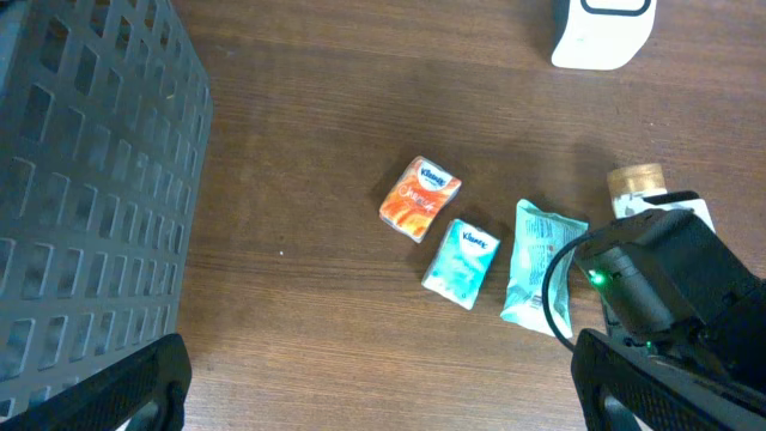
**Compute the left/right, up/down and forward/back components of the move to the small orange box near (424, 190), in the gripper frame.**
right 40 mm; down 79 mm; forward 296 mm

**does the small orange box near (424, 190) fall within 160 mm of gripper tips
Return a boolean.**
false

